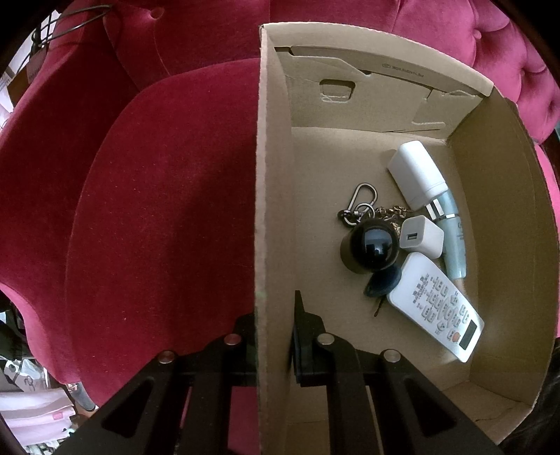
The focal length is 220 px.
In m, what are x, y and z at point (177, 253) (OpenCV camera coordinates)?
(-0.086, 0.011, 0.176)

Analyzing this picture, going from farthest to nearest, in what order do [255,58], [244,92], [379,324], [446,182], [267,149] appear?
1. [255,58]
2. [244,92]
3. [446,182]
4. [379,324]
5. [267,149]

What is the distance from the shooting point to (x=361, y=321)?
15.1 centimetres

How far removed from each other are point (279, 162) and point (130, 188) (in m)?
0.208

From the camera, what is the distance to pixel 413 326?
144 millimetres

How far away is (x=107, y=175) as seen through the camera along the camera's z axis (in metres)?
0.212

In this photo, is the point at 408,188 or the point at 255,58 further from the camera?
the point at 255,58

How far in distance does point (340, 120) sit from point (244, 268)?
0.541 feet

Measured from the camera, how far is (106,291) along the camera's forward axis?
0.572 feet

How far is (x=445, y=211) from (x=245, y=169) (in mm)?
185

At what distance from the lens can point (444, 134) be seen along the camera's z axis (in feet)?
0.555

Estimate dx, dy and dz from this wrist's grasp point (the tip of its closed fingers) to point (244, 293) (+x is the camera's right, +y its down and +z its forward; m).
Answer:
(-0.023, 0.007, 0.032)

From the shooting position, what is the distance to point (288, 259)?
0.087m

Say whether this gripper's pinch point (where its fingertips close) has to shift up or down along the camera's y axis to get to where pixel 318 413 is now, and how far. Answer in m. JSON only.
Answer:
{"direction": "down", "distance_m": 0.110}

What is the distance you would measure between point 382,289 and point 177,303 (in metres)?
0.165

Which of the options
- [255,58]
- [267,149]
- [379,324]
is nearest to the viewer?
[267,149]

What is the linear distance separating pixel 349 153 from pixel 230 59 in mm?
260

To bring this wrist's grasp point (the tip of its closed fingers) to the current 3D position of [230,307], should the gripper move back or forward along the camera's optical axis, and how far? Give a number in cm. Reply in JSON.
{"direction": "forward", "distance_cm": 3.0}

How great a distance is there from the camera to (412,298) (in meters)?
0.131

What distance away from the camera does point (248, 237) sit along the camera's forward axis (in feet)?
0.567

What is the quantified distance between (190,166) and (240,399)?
22.1cm

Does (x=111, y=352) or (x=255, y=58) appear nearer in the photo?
(x=111, y=352)

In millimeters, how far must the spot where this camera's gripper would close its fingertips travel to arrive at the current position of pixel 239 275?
46

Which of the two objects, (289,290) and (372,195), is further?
(372,195)

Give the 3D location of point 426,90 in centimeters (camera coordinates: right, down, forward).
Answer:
(13.4, -13.2, 11.8)

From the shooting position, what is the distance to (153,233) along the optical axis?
183 mm

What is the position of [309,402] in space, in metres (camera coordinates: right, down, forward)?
(0.028, 0.133, 0.139)
